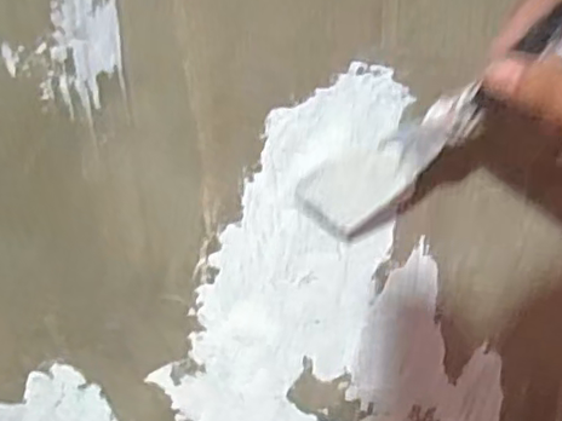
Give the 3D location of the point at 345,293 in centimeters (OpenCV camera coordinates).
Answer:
(4.8, 6.1, 53.9)

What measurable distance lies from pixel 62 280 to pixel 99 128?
0.394 ft

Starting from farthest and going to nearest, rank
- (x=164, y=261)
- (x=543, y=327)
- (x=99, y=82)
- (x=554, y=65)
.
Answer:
(x=543, y=327)
(x=164, y=261)
(x=99, y=82)
(x=554, y=65)

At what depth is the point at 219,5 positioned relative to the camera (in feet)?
1.391

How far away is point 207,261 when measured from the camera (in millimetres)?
515

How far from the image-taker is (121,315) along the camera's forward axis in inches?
20.95

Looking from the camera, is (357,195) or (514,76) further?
(357,195)

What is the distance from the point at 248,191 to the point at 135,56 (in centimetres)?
11.4

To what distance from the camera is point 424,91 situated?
0.459 metres

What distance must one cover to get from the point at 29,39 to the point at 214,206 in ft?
0.503

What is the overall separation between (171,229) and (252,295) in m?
0.080

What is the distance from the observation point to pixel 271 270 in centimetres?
52.4

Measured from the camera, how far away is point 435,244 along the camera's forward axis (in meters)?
0.523

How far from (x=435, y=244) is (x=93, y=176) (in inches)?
9.46

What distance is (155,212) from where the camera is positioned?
1.617 feet

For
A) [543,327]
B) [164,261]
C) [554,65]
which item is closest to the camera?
[554,65]

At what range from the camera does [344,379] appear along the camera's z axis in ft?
1.912

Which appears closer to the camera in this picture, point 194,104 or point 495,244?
point 194,104

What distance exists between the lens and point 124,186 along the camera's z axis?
481 millimetres

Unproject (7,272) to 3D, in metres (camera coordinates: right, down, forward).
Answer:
(-0.188, 0.043, 0.503)

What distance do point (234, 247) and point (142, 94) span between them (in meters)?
0.125

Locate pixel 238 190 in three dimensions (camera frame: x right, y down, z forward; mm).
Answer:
(-28, -13, 487)

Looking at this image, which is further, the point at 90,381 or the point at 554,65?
the point at 90,381
